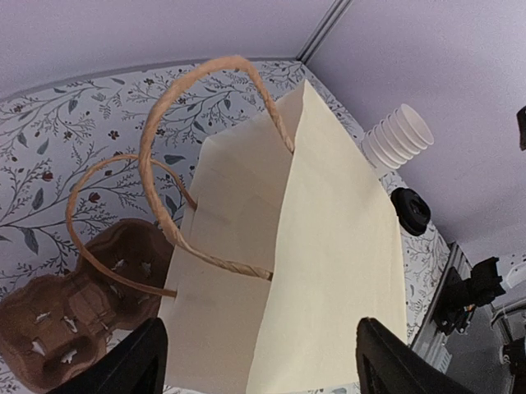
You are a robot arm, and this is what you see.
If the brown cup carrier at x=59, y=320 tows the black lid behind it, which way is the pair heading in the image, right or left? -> Left
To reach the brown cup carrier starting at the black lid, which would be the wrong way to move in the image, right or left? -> Right
